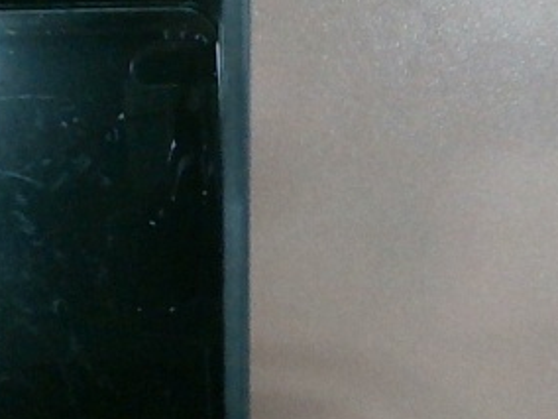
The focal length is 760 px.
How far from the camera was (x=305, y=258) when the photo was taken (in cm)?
22.6

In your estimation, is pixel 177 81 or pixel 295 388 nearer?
pixel 177 81

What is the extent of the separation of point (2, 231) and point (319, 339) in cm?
9.7

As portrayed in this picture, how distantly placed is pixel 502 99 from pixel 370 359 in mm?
87

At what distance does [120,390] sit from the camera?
21.8 cm

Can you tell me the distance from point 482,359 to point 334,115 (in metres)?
0.088

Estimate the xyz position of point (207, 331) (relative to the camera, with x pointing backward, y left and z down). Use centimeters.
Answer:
(-21.5, 2.0, 3.5)

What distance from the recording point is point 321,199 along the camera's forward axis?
0.734ft

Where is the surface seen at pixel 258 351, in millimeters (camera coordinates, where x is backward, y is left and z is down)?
(-225, 6, 42)

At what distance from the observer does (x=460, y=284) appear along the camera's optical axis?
0.752 feet

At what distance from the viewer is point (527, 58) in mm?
218

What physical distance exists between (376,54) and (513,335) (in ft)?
0.313

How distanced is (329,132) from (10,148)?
8.8cm

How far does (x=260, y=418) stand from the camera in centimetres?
22.8

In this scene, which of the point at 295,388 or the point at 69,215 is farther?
the point at 295,388

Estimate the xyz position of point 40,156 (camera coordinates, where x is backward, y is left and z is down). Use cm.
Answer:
(-20.6, 6.4, -1.4)

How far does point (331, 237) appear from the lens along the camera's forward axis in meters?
0.225

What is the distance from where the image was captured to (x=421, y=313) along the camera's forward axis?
9.06 inches

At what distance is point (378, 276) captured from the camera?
228 mm

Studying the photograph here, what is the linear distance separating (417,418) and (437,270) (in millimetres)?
48
